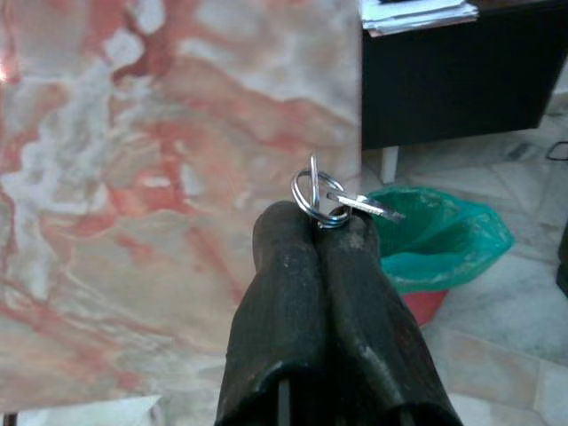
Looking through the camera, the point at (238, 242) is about 0.382 metres away.
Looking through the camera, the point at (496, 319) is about 0.875 metres away.
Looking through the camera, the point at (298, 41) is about 0.259 metres away.
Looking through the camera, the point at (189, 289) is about 0.425 metres away.
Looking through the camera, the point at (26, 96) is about 0.267 metres away.
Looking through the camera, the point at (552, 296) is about 0.898 metres away.
